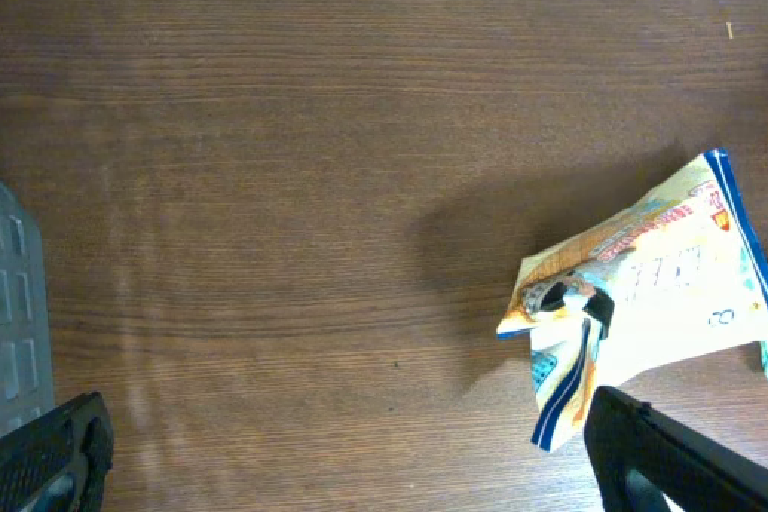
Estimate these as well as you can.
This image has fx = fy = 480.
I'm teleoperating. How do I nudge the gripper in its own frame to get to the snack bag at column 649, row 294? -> 18.6 cm right, 8.6 cm down, 18.5 cm forward
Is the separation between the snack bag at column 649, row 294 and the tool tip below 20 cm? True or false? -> false
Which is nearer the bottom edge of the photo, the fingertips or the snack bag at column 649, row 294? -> the fingertips
